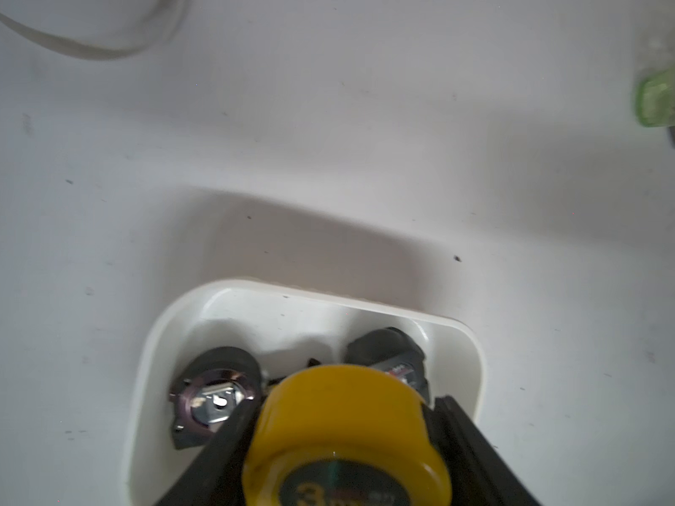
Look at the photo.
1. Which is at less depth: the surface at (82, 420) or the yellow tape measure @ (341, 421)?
The yellow tape measure @ (341, 421) is in front.
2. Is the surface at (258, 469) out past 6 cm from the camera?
yep
